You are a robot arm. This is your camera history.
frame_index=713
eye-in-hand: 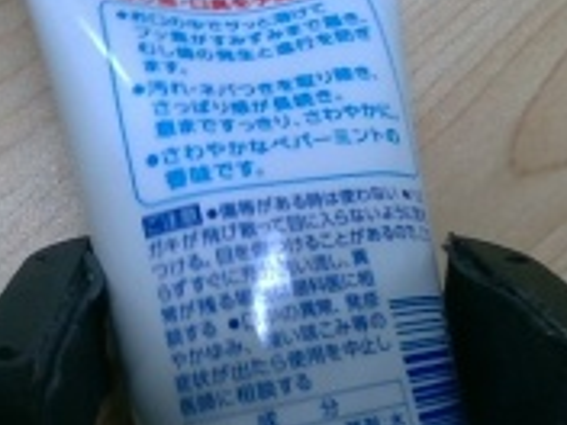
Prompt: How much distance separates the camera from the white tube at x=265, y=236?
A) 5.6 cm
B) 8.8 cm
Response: B

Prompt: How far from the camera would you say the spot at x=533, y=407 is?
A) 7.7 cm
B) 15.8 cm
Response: A

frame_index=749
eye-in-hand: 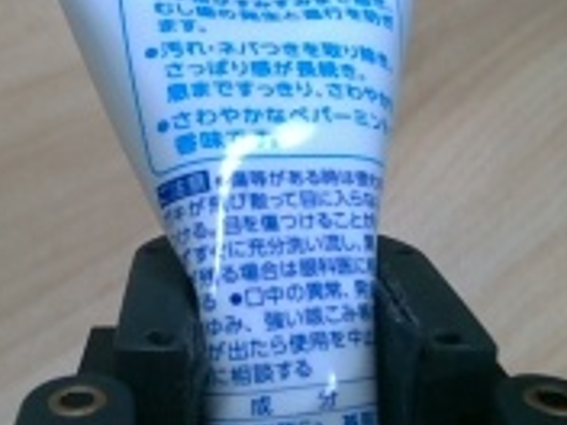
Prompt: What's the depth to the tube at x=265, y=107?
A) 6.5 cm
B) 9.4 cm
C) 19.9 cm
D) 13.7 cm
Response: B

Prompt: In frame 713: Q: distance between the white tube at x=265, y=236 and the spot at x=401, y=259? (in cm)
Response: 1.8 cm

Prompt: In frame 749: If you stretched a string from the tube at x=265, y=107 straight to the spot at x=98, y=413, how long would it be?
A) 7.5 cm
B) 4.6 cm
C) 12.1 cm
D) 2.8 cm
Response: B

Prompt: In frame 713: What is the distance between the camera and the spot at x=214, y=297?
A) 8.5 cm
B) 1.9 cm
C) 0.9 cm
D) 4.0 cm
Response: A

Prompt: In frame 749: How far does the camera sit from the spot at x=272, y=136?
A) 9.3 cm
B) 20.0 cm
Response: A

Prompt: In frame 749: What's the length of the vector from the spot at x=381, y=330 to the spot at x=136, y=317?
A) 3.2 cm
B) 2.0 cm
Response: A

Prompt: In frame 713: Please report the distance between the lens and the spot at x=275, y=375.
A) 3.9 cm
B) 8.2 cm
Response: B

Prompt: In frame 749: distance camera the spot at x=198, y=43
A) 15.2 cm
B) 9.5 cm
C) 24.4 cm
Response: B

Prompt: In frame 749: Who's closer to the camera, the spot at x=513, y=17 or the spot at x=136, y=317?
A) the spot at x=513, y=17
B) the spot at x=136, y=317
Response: B

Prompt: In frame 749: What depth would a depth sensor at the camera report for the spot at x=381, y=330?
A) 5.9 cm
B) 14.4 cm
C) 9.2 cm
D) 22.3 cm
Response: C

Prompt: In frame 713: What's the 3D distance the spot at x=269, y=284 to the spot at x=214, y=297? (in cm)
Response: 0.7 cm

